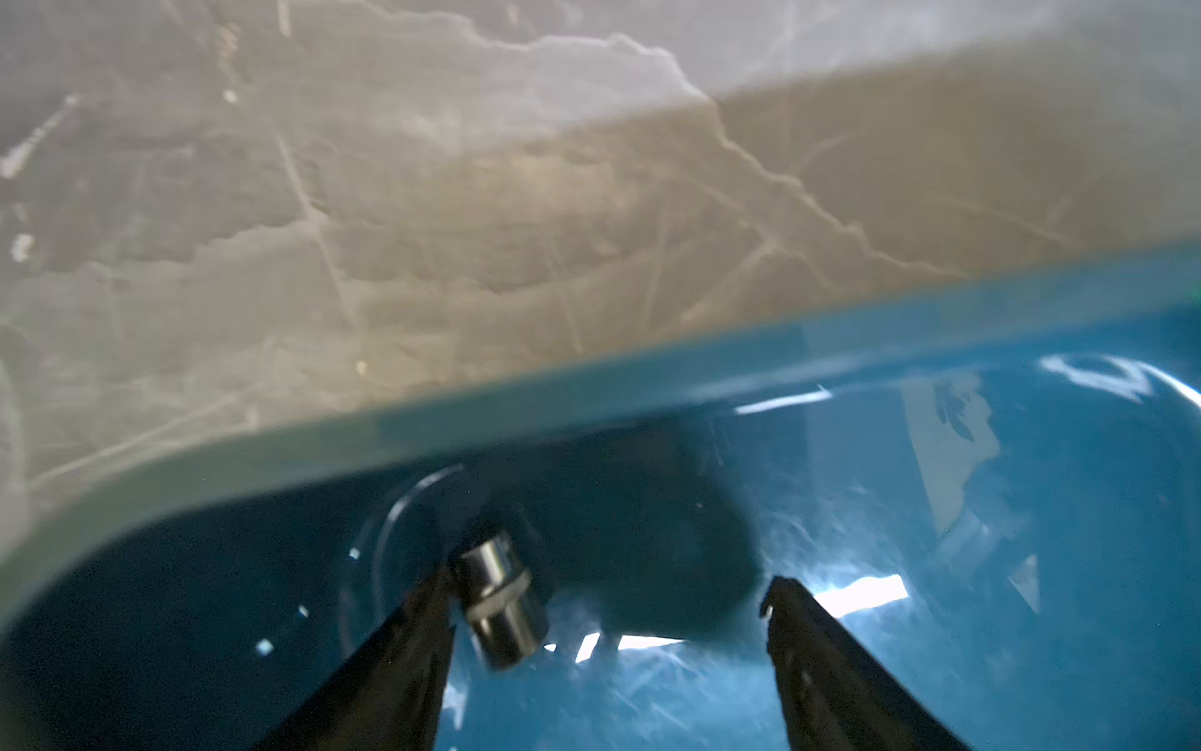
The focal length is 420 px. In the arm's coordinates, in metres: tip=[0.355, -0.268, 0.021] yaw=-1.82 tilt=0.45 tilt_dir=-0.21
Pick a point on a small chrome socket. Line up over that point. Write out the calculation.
Small chrome socket: at (500, 598)
Spot straight below the gripper: (603, 583)
Error right in the picture ≈ -0.024 m
Error up in the picture ≈ 0.001 m
Picture right, in the arm's axes = (cos(yaw), sin(yaw)) = (cos(-1.82), sin(-1.82)) = (-0.247, -0.969)
Picture up, in the arm's axes = (-sin(yaw), cos(yaw)) = (0.969, -0.247)
Move = error right × picture right + error up × picture up = -0.024 × (-0.247, -0.969) + 0.001 × (0.969, -0.247) = (0.007, 0.023) m
Goal = tip + move = (0.355, -0.268) + (0.007, 0.023) = (0.362, -0.245) m
Distance to move = √(0.007² + 0.023²) = 0.024 m
Lined up already (within 0.02 m)? 0.024 ≥ 0.02, so no
